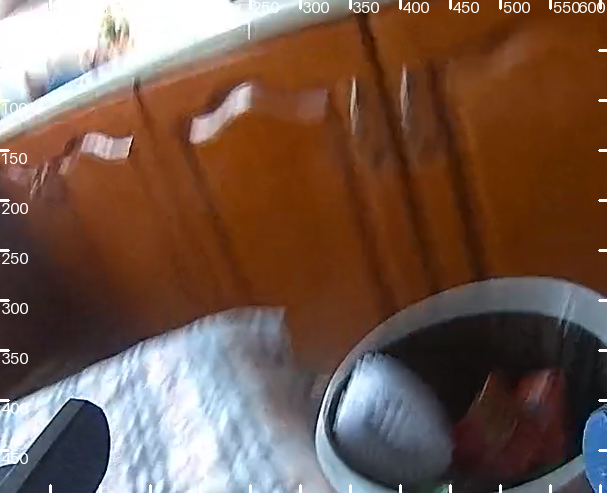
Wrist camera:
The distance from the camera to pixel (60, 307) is 59.9 inches.
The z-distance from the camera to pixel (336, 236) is 33.8 inches.
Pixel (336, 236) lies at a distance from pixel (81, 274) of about 31.2 inches.
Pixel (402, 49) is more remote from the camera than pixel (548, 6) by 4.7 inches.
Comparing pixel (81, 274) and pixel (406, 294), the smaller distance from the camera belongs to pixel (406, 294).
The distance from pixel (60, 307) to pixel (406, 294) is 42.9 inches.
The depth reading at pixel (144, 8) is 49.4 inches.
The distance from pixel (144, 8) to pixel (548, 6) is 39.9 inches.
